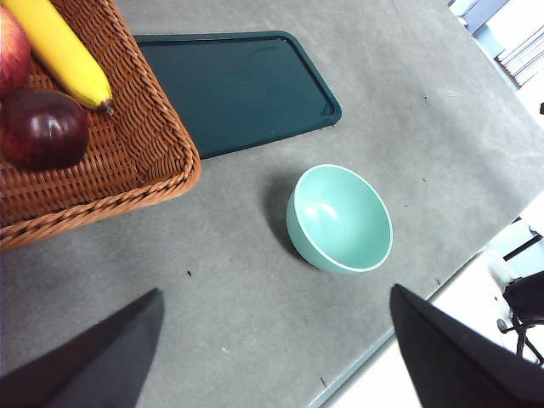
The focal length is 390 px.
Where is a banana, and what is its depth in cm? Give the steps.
Position in the image: (55, 44)
Endpoints: (45, 65), (78, 40)
Size in the image = sqrt((78 - 45)^2 + (65 - 40)^2) = 41 px
Physical size: about 3.6 cm
Depth = focal length * physical size / size in the image = 390 * 3.6 / 41 = 34.2 cm
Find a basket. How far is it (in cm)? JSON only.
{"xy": [140, 161], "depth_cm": 35.6}
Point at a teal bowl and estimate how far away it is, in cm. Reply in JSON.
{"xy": [338, 221], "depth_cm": 45.2}
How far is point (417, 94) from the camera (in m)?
0.693
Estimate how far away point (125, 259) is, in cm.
32.6
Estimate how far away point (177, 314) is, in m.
0.325
